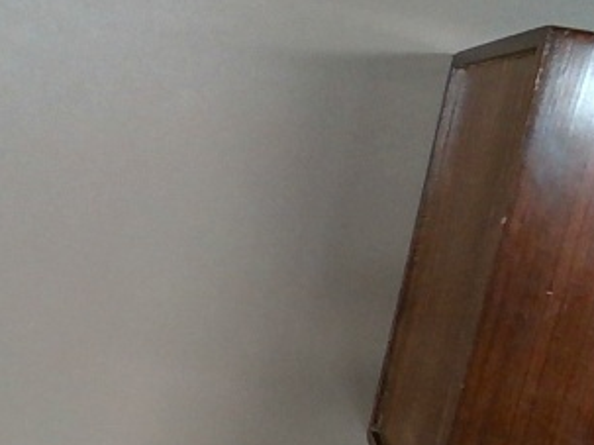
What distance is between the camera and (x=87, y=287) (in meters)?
0.676

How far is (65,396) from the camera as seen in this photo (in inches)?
27.11

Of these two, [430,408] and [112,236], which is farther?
[112,236]

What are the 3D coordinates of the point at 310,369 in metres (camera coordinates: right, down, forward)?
(0.011, 0.135, 0.698)

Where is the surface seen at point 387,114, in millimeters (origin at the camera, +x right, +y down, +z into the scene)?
(75, -91, 671)

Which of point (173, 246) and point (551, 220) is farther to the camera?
point (173, 246)

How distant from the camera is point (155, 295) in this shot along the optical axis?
0.681 metres

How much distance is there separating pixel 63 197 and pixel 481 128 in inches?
13.97

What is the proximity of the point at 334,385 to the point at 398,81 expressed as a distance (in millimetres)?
275

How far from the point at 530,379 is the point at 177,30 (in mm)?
394

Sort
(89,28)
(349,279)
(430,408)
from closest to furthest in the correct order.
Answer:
(430,408) < (89,28) < (349,279)

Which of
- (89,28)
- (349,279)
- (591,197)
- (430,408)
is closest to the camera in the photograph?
(591,197)

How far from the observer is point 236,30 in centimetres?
65.4

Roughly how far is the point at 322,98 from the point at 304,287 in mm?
166

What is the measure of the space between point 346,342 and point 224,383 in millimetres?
117

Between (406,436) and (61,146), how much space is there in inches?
14.86

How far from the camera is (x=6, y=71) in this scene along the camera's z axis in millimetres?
646

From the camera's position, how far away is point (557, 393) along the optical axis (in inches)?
19.19

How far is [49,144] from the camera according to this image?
25.85 inches

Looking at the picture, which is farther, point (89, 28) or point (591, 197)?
point (89, 28)

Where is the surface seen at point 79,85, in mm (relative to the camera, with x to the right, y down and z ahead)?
(-190, -120, 651)

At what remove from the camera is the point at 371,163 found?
675mm

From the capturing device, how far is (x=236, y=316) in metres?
0.687
